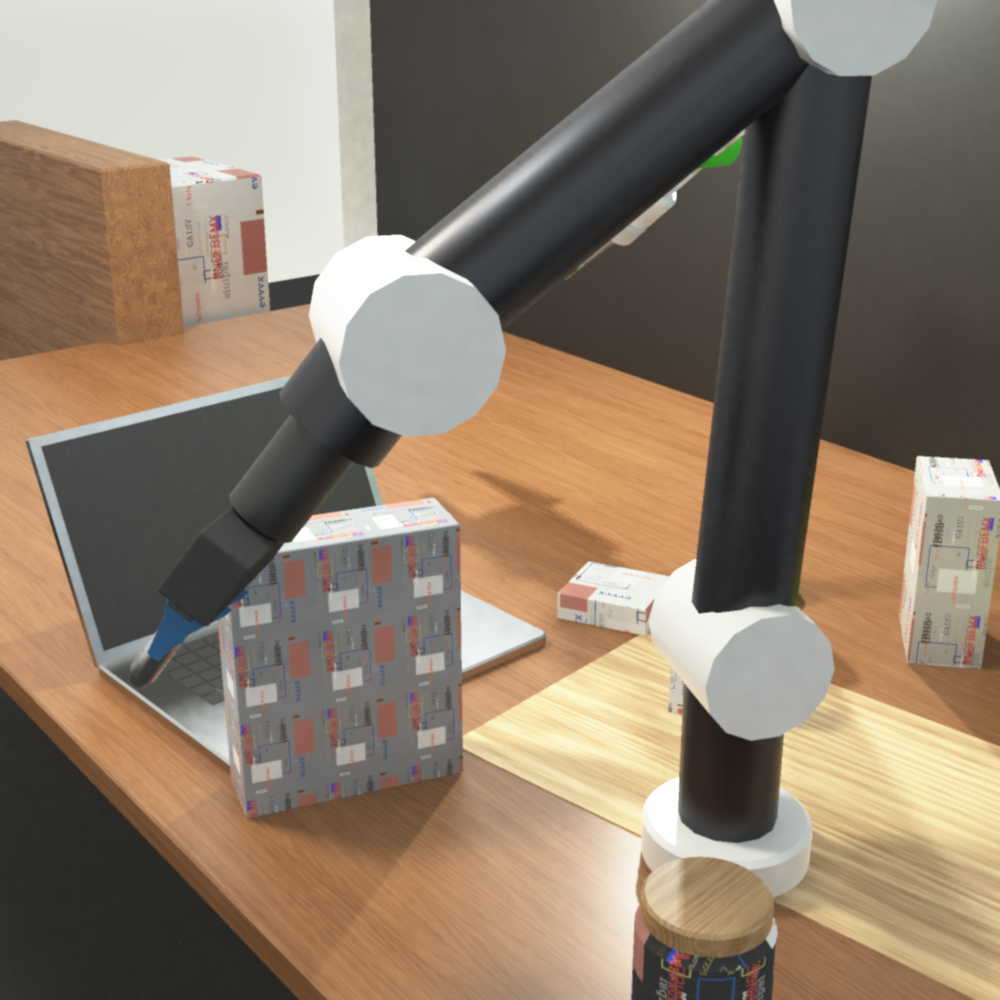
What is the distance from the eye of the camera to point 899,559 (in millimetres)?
1516

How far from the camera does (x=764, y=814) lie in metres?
1.00

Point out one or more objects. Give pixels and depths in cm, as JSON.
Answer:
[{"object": "jar", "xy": [704, 933], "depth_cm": 75.8}]

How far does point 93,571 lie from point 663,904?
696 mm

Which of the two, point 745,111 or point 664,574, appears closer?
point 745,111

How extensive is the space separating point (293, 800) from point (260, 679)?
10.9 cm

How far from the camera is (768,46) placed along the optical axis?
31.21 inches

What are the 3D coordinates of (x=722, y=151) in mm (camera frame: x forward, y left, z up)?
(1484, -226, 355)

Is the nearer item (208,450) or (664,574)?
(208,450)

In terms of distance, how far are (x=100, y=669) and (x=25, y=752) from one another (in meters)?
1.45

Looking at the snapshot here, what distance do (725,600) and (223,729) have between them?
460mm

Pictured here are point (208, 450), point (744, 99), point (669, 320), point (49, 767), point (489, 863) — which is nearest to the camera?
point (744, 99)

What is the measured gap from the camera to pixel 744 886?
0.80 meters

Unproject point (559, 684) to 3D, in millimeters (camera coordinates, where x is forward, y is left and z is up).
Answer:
(1271, -52, -161)

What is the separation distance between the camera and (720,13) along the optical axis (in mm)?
798

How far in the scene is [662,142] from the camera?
79.1cm

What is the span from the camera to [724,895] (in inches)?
31.01

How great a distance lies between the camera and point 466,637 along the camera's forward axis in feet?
4.36
